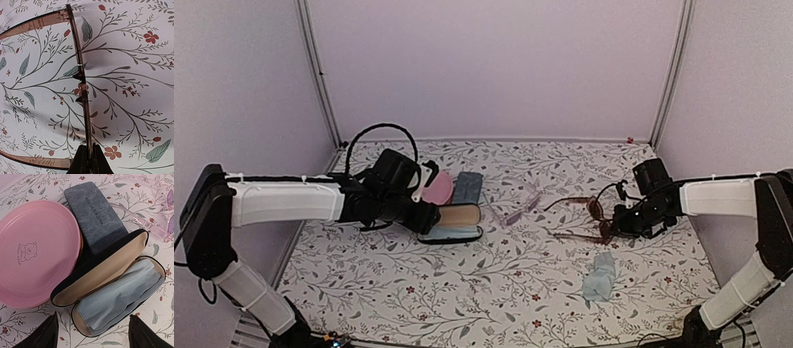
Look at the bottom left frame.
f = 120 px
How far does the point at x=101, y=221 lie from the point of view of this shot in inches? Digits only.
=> 7.5
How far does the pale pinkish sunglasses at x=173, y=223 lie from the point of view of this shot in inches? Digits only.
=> 7.4
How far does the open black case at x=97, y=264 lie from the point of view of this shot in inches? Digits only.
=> 5.3
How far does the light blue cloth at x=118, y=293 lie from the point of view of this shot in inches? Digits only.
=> 7.1
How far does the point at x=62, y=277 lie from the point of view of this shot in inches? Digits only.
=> 7.0
